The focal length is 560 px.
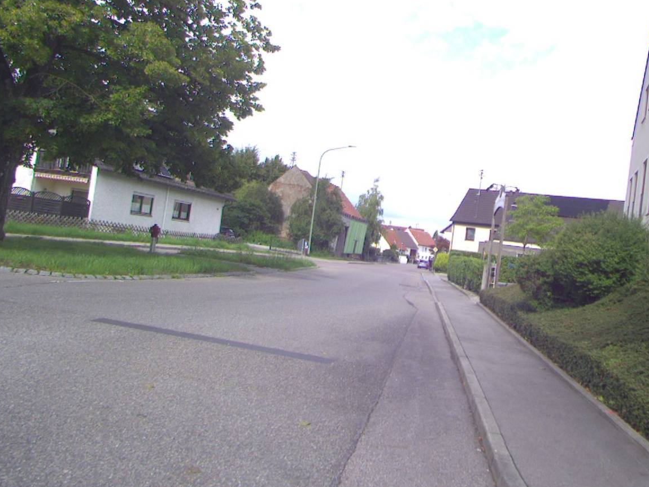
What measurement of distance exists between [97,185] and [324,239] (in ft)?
72.6

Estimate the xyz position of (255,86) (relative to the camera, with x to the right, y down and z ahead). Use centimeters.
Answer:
(-165, -372, 1414)

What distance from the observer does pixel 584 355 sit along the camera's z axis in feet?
18.9

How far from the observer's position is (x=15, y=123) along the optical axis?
13.4 m

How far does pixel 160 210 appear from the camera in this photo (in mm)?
38872

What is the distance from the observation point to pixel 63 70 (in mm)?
15172

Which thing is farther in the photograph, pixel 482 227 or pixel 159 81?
pixel 482 227

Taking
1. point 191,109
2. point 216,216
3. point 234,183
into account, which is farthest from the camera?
point 216,216

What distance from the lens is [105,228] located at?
29.9 m

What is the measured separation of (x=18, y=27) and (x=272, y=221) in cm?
4476

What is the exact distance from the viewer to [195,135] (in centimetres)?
1507

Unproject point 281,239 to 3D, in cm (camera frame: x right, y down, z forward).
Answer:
(-393, -35, 5521)

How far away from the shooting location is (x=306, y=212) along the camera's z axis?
54.5 meters

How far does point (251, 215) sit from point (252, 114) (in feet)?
127

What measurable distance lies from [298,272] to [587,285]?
14.9m

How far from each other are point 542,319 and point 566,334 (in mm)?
1405

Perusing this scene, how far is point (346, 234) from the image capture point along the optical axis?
6667 cm

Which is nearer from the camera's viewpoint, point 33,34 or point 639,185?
point 33,34

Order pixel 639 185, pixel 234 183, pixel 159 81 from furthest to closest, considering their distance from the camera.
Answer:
pixel 639 185, pixel 234 183, pixel 159 81

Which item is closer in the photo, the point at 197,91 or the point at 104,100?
the point at 104,100

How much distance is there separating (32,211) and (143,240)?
6927 mm

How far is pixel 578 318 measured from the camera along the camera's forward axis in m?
7.34

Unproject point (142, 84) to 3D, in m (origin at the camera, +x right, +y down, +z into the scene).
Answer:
(-3.93, -3.37, 13.03)
